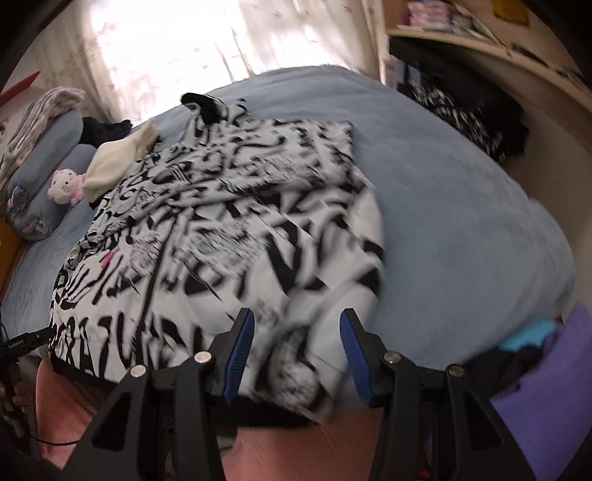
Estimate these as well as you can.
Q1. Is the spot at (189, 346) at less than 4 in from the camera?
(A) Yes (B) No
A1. B

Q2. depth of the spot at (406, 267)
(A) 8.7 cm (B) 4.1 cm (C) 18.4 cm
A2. C

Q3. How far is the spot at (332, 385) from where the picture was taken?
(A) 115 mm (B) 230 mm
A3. A

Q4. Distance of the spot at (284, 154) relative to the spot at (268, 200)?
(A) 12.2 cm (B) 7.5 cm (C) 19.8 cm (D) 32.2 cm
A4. A

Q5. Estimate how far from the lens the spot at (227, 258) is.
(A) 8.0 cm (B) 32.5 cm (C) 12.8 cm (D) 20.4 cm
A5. D

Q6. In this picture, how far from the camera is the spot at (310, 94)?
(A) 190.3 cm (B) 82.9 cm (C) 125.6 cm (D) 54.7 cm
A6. D

